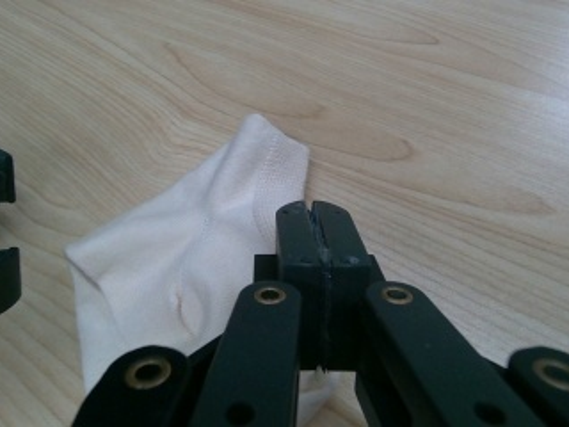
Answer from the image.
Which is more close to camera, the crumpled sock near (187, 258) or pixel (493, 75)?
Answer: crumpled sock near (187, 258)
Which is more close to camera, pixel (153, 56) or pixel (82, 187)?
Answer: pixel (82, 187)
Which is more close to camera, pixel (486, 324) or pixel (9, 125)?
Answer: pixel (486, 324)
Which is more close to camera, pixel (473, 212) or pixel (29, 168)?
Answer: pixel (473, 212)
The crumpled sock near (187, 258) from pixel (493, 75), distance? Give it in cm. Digits only.
Answer: 14.9
